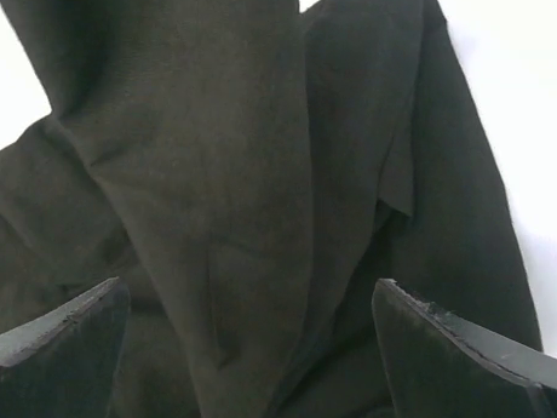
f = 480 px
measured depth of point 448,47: 27.7 cm
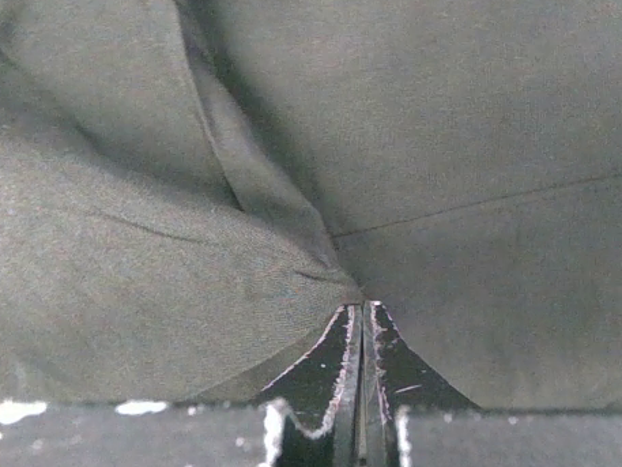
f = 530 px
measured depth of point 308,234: 20.0 cm
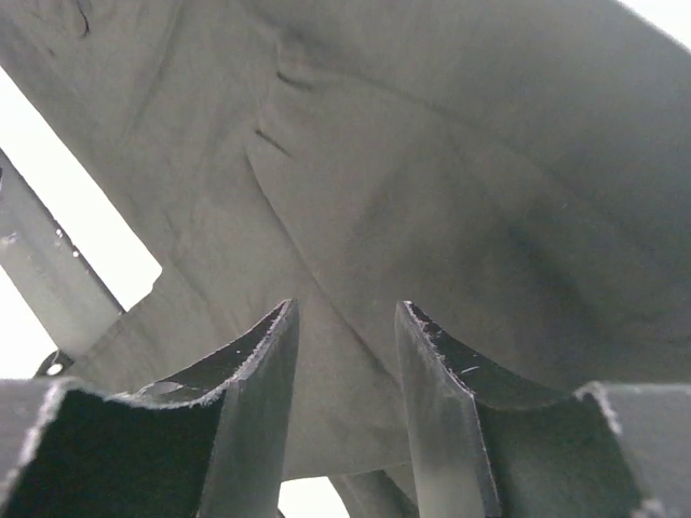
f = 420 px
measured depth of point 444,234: 18.9 cm
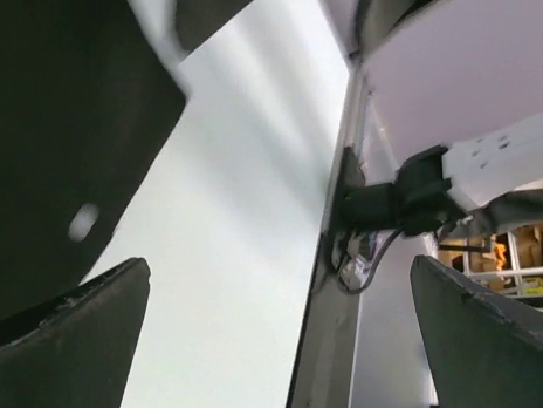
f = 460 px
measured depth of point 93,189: 24.1 cm
